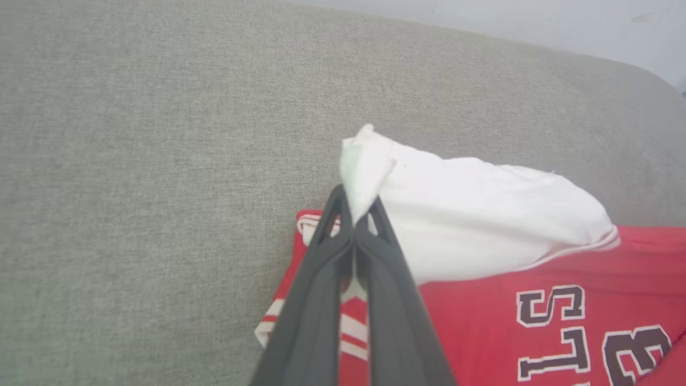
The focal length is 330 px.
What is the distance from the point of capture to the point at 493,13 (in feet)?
1.804

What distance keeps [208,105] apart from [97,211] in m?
0.097

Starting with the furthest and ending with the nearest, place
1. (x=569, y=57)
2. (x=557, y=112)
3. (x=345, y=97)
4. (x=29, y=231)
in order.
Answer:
(x=569, y=57) > (x=557, y=112) > (x=345, y=97) > (x=29, y=231)

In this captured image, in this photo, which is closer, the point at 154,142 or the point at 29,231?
the point at 29,231

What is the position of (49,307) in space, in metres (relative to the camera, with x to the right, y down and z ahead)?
(-0.139, 0.054, 0.164)

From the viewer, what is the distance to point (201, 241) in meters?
0.194

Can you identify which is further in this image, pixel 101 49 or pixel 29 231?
pixel 101 49

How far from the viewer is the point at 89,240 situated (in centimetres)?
18.1

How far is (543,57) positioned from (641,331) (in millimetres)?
328

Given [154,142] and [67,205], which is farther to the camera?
[154,142]

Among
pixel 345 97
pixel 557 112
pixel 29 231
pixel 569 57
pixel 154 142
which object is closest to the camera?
pixel 29 231

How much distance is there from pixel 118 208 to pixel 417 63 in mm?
279

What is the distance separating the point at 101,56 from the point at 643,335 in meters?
0.458

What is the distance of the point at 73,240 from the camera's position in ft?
0.589

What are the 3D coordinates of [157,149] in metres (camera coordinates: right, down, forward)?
(-0.118, -0.028, 0.215)

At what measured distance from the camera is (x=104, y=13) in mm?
268

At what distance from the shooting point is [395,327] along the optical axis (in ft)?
0.207

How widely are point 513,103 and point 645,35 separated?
618mm

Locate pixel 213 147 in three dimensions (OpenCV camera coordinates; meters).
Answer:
(-0.086, -0.031, 0.225)

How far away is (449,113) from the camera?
0.295 metres

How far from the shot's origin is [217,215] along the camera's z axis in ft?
0.667

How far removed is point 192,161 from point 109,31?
14.5cm

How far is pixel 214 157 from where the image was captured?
0.725ft
